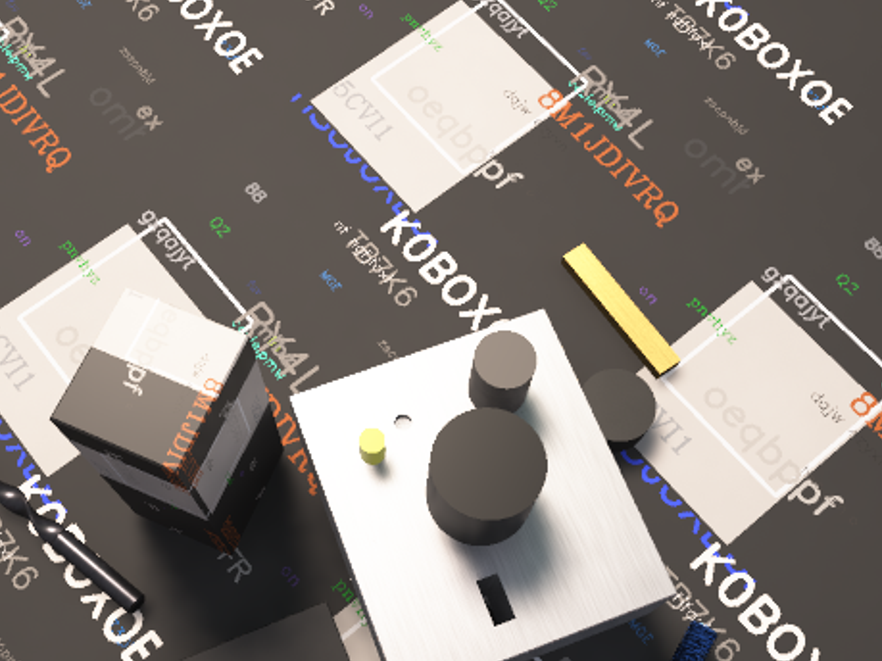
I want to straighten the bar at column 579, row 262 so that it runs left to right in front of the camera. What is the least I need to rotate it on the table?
55 degrees
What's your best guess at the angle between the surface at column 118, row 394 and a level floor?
0 degrees
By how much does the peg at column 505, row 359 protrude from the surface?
3 centimetres
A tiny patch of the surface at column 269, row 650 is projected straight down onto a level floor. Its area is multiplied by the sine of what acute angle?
90 degrees
